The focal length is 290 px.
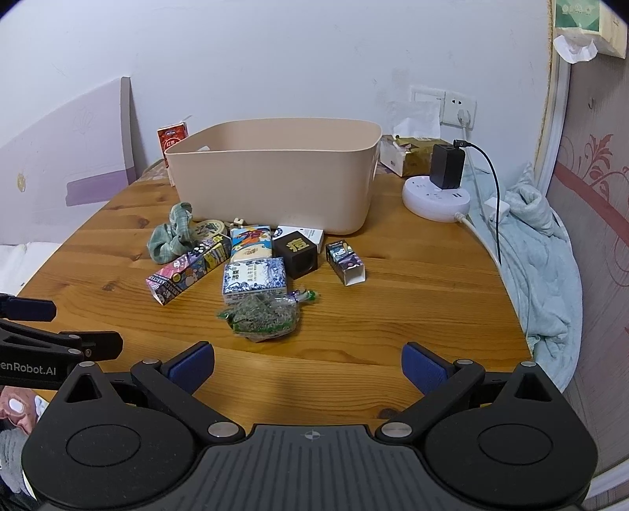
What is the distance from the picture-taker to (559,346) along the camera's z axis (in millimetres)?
396

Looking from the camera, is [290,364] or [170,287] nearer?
[290,364]

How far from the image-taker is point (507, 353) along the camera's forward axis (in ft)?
0.753

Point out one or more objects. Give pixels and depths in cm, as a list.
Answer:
- blue-and-white box [253, 277]: 29.0 cm
- green snack bag [261, 316]: 24.3 cm
- black cube box [295, 253]: 30.2 cm
- light blue cloth [542, 251]: 46.9 cm
- beige plastic bin [274, 184]: 33.4 cm
- black charger [447, 166]: 39.8 cm

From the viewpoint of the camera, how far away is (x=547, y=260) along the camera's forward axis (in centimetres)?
46.3

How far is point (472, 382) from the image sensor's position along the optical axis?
75 mm

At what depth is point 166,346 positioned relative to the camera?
0.252m

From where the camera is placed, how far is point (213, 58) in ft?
1.876

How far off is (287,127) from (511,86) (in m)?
0.598

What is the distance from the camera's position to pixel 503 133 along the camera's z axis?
23.42 inches

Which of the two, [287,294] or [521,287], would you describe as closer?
[287,294]

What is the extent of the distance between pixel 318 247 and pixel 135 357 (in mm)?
236

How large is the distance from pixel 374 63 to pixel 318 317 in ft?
2.051

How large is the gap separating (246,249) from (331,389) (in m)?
0.185

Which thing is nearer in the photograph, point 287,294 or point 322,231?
point 287,294

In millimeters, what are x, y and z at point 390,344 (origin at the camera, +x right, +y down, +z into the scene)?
(68, 60, 250)

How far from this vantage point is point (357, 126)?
441 mm

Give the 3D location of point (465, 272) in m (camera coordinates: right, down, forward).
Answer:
(0.181, -0.005, 0.318)
